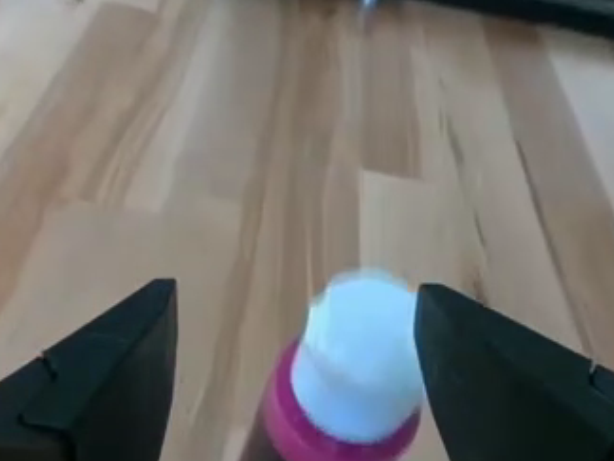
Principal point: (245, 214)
Work out the vector from the gripper's fingertips to the magenta squeeze bottle, giving x, y, z in inches along the camera axes x right, y up, z forward. (0.3, -0.8, 0.4)
